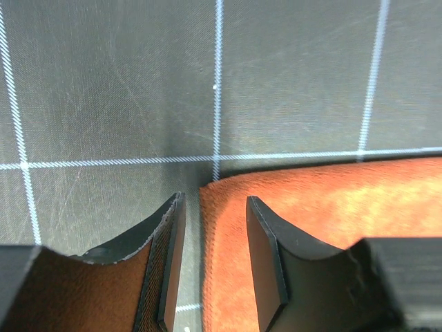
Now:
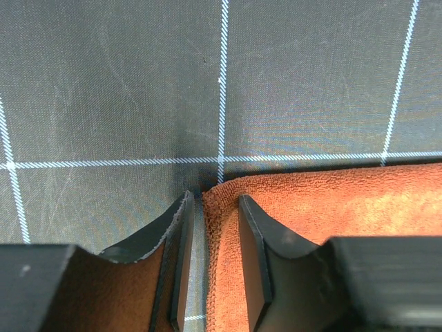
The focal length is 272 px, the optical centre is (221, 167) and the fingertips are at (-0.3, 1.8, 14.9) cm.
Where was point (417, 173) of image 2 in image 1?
[389, 168]
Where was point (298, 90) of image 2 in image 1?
[283, 95]
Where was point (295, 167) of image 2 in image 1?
[282, 164]
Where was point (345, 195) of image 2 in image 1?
[328, 188]
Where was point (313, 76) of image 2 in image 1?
[296, 83]
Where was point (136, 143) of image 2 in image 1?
[140, 144]
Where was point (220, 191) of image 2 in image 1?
[216, 187]
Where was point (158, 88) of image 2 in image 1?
[160, 94]
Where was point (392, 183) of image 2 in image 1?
[368, 177]
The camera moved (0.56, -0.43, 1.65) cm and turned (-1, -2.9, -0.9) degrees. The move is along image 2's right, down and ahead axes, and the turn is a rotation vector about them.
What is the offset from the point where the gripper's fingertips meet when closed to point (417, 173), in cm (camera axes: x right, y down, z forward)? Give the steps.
Match in image 1: (389, 168)
Lens distortion: small
Without the rotation = (389, 168) rotated by (1, 2.9, 0.9) degrees = (409, 166)
Disparity in x = 409 − 417 = -8 px, too small to triangulate
Estimated depth ≈ 16.8 cm
Right of the camera ≈ 12.3 cm
Down from the camera ≈ 0.4 cm
From the fingertips = (right, down, depth) − fingertips = (12.3, 0.4, 16.8) − (-0.3, 1.8, 14.9) = (12.6, -1.4, 1.9) cm
If I closed now, would that point be between the fingertips? no
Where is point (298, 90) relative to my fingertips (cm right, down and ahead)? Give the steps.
Match in image 1: (283, 95)
Lens distortion: small
Without the rotation = (283, 95) rotated by (1, 2.9, 0.9) degrees = (299, 90)
Disparity in x = 299 − 298 = 1 px, too small to triangulate
Estimated depth ≈ 14.6 cm
Right of the camera = (x − centre x) × depth ÷ focal length = (298 − 221) × 14.6 ÷ 272 = 4.1 cm
Down from the camera = (y − centre y) × depth ÷ focal length = (90 − 167) × 14.6 ÷ 272 = -4.1 cm
From the fingertips = (right, down, depth) − fingertips = (4.1, -4.1, 14.6) − (-0.3, 1.8, 14.9) = (4.4, -5.9, -0.3) cm
If I closed now, would that point be between the fingertips? no
